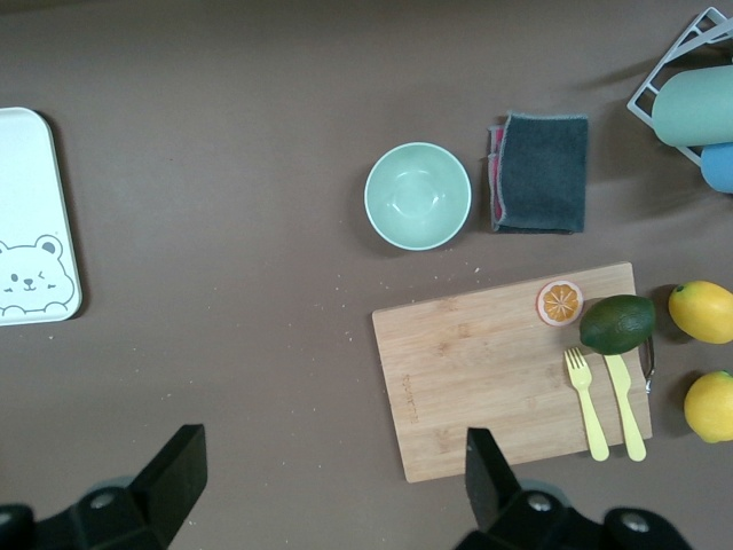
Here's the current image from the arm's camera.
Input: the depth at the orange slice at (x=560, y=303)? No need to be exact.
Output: Approx. 0.55 m.
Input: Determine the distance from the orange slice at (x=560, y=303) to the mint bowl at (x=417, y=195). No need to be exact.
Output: Approx. 0.22 m.
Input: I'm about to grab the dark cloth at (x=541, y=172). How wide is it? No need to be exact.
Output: Approx. 0.12 m.
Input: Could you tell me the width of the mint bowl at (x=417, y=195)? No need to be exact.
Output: Approx. 0.12 m.
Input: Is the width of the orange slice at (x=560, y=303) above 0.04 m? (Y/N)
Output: Y.
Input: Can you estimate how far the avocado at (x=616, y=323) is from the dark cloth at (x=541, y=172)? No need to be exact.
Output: Approx. 0.19 m.
